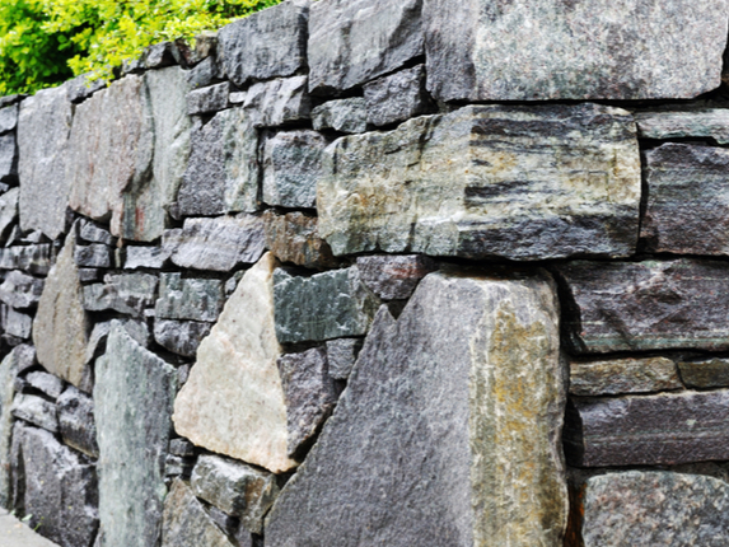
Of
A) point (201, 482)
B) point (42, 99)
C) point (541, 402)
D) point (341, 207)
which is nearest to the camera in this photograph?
point (541, 402)

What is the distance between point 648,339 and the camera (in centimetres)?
206

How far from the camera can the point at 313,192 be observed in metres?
2.55

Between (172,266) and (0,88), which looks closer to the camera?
(172,266)

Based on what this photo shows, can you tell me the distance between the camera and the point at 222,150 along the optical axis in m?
2.98

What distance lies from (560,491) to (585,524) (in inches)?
3.7

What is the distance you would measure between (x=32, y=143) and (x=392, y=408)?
9.46 ft

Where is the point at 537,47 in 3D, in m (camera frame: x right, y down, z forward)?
(0.37, -0.48, 2.01)

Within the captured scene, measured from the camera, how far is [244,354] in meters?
2.80

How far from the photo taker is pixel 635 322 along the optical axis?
2059 millimetres

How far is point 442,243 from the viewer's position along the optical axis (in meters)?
2.06

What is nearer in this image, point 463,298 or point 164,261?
point 463,298

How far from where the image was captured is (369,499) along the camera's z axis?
225 cm

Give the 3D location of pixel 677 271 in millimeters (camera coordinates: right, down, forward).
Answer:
(694, -4, 2085)

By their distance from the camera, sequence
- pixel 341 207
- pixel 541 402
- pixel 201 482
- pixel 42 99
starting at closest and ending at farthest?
pixel 541 402 < pixel 341 207 < pixel 201 482 < pixel 42 99

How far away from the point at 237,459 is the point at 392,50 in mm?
1306

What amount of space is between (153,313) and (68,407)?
92 centimetres

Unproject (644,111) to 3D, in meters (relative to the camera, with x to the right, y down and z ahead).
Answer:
(0.62, -0.36, 2.10)

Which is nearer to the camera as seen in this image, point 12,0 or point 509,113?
point 509,113

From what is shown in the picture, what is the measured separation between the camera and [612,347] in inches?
80.9

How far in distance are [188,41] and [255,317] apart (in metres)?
1.06

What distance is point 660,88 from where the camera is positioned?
2066 millimetres

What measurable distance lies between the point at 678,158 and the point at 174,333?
1.81 m
